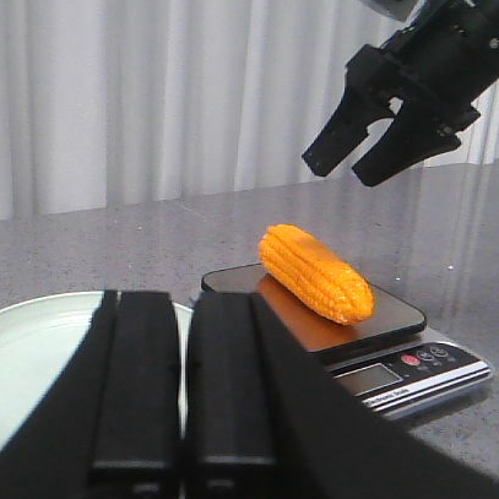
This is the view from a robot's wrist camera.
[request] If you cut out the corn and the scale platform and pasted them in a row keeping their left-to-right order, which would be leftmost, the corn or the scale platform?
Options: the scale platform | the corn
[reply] the corn
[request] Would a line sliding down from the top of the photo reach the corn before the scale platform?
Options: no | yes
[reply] yes
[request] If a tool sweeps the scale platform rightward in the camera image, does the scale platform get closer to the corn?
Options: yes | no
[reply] no
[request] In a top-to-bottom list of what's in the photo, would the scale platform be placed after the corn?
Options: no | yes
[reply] yes
